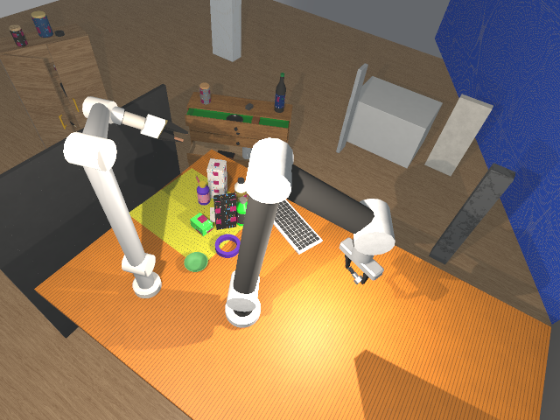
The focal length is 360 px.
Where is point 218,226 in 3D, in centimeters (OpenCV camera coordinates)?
(-26.5, 7.0, 156.1)

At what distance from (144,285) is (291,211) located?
0.70 meters

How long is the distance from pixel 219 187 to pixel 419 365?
106.4 cm

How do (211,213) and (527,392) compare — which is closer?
(527,392)

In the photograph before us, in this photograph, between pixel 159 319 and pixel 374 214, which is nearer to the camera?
pixel 374 214

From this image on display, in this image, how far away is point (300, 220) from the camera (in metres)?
1.64

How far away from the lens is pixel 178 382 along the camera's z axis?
3.846 ft

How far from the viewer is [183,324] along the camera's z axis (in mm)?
1298

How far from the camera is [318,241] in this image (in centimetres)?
157.0

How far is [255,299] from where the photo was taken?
1184 millimetres

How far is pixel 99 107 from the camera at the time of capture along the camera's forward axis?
115.8cm

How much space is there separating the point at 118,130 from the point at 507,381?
187.6cm

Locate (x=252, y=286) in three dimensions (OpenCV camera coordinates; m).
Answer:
(-0.087, 0.241, 1.141)

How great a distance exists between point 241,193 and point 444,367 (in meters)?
1.04

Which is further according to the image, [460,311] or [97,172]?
[460,311]

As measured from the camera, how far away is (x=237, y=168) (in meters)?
1.84

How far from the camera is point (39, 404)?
1856mm
